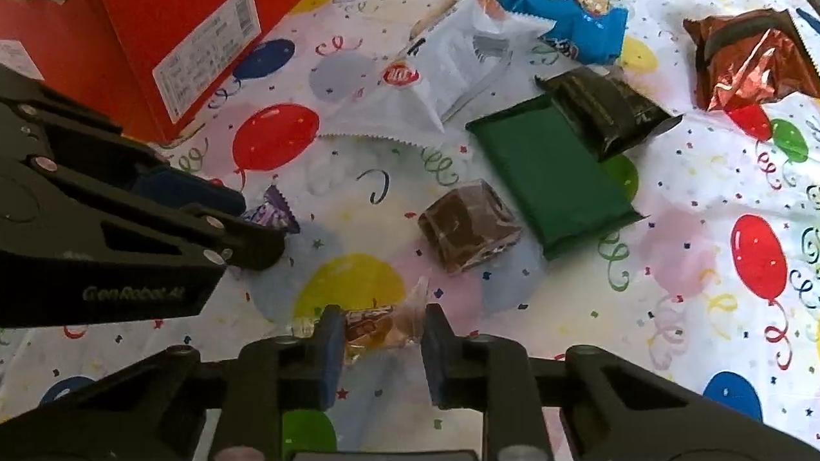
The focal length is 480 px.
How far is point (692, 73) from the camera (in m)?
0.261
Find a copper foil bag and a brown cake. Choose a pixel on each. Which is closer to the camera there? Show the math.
Copper foil bag: pixel (753, 56), depth ≈ 21.6 cm
Brown cake: pixel (466, 230), depth ≈ 17.8 cm
Compare the depths: 17.8 < 21.6
Closer: brown cake
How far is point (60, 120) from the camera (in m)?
0.136
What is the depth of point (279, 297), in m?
0.188
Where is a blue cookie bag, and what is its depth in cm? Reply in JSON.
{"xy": [566, 11], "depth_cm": 25.5}
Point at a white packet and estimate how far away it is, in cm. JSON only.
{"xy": [437, 76], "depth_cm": 22.0}
